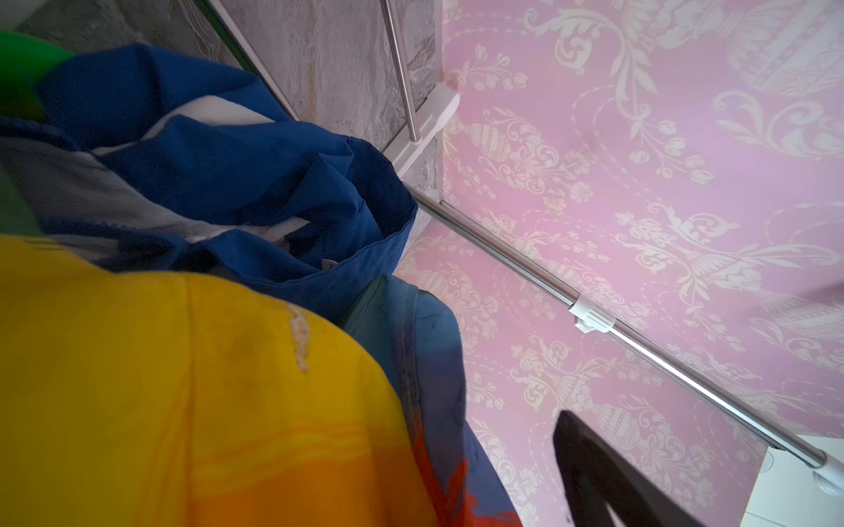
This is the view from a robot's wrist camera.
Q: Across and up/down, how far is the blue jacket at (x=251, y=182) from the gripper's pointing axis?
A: Left: 0.100 metres, up: 0.046 metres.
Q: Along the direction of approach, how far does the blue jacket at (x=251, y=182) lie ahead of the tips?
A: 0.115 metres.
